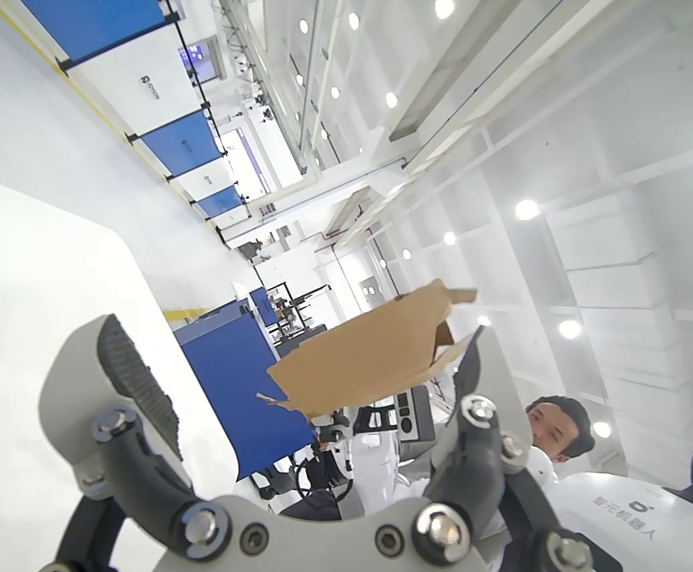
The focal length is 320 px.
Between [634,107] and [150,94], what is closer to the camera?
[150,94]

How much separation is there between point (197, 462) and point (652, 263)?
655.0cm

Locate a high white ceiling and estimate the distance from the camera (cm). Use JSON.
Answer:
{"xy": [638, 91], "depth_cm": 390.1}

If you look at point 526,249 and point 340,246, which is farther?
point 340,246

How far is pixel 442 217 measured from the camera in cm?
728.1

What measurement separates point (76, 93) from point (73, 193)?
158.5 centimetres

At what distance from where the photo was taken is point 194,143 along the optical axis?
4.461 metres

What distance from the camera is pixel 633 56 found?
3.672m

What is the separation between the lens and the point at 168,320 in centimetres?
241.2

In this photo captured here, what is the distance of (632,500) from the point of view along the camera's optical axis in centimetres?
35.7

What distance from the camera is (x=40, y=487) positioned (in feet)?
0.739

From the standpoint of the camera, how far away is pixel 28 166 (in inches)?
60.07

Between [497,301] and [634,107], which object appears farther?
[497,301]

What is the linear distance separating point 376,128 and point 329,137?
1743 millimetres

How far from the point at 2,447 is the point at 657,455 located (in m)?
8.320

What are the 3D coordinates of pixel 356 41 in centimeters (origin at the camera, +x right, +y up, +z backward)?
(15.0, 387.7, -530.8)

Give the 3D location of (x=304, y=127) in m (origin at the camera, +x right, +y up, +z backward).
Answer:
(-0.910, 3.392, -7.041)

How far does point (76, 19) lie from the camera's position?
2.271m
